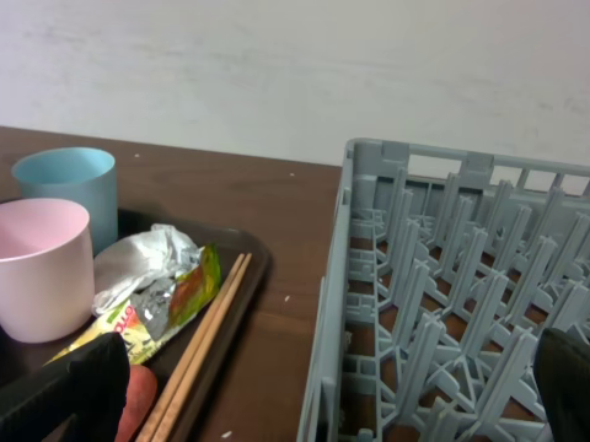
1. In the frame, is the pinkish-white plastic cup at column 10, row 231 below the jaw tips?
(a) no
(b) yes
a
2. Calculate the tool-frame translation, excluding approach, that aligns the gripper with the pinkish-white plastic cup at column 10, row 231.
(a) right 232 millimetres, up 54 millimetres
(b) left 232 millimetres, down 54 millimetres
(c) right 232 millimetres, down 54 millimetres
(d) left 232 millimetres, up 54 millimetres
b
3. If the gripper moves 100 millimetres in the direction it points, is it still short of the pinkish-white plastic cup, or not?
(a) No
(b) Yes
b
